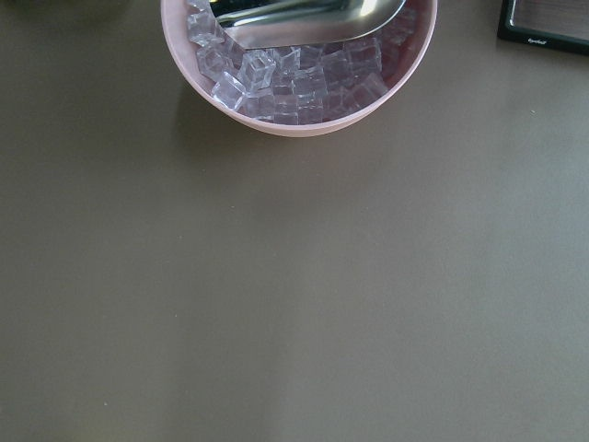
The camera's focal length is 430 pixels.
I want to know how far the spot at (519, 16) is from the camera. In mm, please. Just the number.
396
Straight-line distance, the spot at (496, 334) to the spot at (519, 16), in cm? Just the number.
29.3
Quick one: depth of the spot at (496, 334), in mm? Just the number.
364
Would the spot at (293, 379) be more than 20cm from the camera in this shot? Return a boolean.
True
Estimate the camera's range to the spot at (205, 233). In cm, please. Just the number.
38.4
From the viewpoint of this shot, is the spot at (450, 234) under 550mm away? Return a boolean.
True
